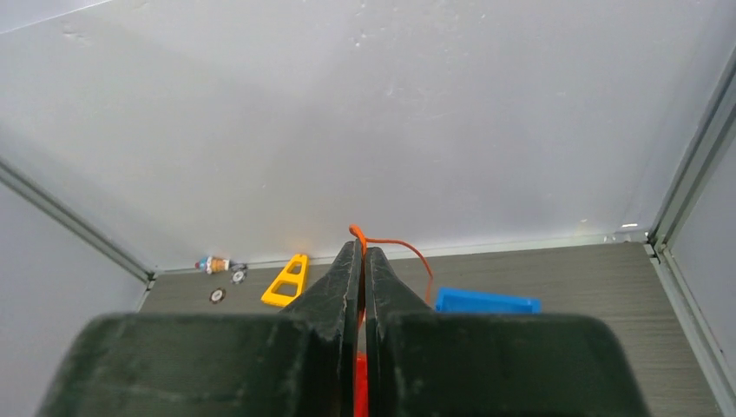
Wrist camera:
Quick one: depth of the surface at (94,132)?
64.9 cm

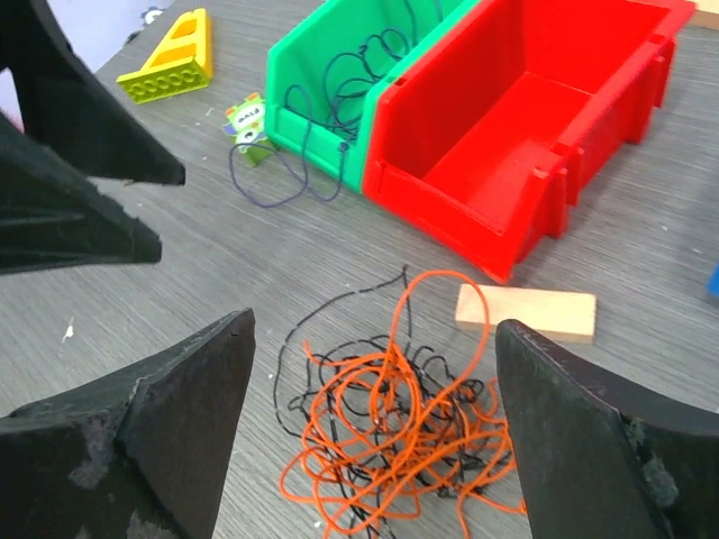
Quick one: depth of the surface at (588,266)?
28.2 cm

